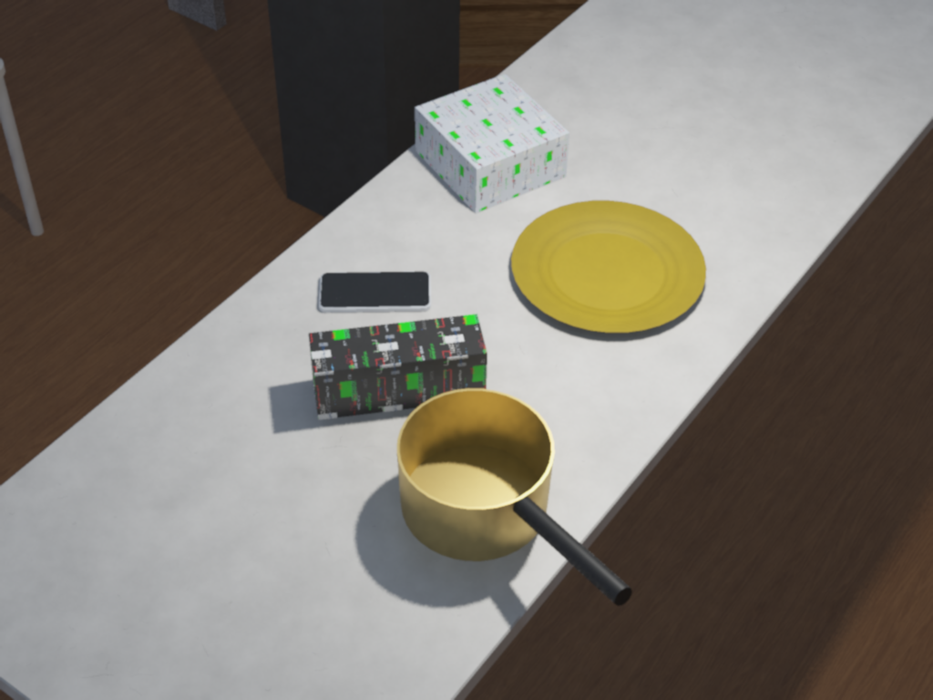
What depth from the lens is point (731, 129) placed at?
2.12 m

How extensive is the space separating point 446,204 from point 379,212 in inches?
3.67

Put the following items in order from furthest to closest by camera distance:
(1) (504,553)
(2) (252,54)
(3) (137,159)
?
(2) (252,54) → (3) (137,159) → (1) (504,553)

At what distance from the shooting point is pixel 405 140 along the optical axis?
3.17m

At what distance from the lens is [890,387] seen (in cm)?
306.0

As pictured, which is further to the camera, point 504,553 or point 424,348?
point 424,348

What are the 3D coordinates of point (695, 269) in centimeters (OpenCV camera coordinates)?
(29.7, -10.4, 188.9)

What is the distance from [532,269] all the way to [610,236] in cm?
13.0

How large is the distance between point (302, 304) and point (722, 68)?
0.80m

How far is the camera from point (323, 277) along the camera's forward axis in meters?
1.88

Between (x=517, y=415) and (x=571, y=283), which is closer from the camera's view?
(x=517, y=415)

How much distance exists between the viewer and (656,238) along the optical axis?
76.29 inches

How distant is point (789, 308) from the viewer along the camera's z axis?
3.22 metres

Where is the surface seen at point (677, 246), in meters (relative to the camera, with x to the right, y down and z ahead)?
(0.278, -0.136, 1.923)

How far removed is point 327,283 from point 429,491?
36.2 centimetres

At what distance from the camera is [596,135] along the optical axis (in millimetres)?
2105

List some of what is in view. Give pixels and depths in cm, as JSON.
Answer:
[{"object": "pot", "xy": [486, 470], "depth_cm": 166.6}, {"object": "plate", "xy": [609, 266], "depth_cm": 190.6}]

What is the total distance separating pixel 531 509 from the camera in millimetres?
1509
